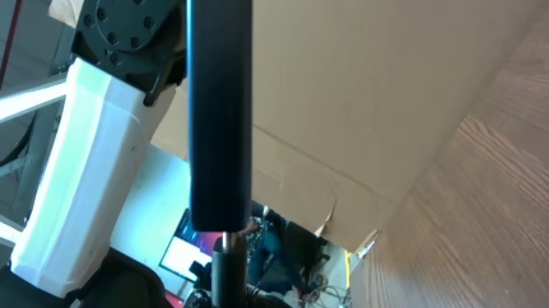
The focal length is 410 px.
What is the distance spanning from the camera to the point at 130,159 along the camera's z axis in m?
0.260

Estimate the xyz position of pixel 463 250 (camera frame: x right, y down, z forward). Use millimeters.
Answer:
(266, 137, 606)

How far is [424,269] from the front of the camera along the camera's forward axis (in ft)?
2.196

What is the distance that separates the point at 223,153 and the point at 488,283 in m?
0.559

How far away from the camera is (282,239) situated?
3503 millimetres

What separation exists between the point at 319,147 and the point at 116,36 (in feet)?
2.179

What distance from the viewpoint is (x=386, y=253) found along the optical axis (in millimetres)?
821

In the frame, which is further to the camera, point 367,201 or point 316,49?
point 367,201

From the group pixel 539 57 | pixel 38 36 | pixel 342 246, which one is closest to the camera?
pixel 539 57

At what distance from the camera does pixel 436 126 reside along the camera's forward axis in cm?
83.1

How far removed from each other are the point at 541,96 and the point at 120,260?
61.6 cm

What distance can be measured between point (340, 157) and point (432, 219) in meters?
0.218

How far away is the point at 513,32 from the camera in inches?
30.64

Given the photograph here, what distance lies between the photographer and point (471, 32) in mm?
784

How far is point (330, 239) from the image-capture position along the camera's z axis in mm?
918

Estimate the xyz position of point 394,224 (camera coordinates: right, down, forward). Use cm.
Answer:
(24.1, 14.4, 86.1)

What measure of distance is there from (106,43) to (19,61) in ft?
12.480

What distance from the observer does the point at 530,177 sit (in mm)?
556

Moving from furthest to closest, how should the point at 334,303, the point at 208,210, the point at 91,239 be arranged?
1. the point at 334,303
2. the point at 91,239
3. the point at 208,210

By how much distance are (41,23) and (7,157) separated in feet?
3.871

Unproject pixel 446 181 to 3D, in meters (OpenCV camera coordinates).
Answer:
(0.302, 0.049, 0.756)

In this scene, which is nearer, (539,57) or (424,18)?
(539,57)

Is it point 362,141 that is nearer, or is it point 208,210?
point 208,210
